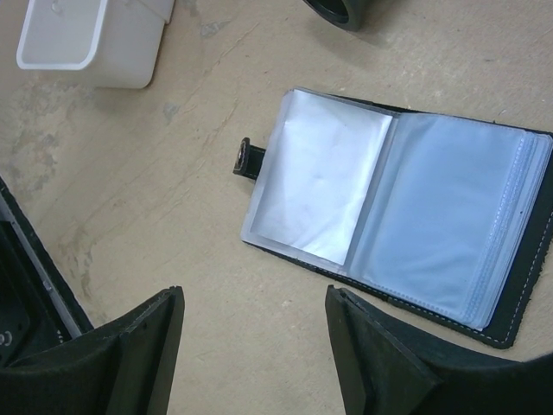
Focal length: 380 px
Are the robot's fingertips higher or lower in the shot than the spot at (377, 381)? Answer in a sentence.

The robot's fingertips are higher in the shot.

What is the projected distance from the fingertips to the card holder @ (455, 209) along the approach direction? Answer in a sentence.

Along the gripper's pointing direction, the card holder @ (455, 209) lies ahead of the fingertips by 1.8 in.

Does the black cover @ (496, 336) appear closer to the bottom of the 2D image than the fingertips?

Yes.

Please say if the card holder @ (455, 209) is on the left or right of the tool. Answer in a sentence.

To reach the card holder @ (455, 209), the hand has to go right.

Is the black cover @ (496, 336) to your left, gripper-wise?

No.

